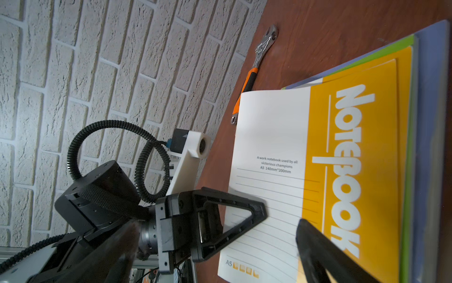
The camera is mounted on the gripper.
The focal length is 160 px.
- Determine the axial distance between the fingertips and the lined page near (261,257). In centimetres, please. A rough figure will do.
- 4 centimetres
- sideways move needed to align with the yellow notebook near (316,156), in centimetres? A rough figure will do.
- 10 centimetres to the right
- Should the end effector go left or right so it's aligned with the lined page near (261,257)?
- Right
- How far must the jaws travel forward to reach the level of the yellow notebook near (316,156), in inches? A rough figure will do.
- 3 inches
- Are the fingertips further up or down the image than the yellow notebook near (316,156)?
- Down
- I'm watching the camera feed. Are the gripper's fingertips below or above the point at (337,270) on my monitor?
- Above
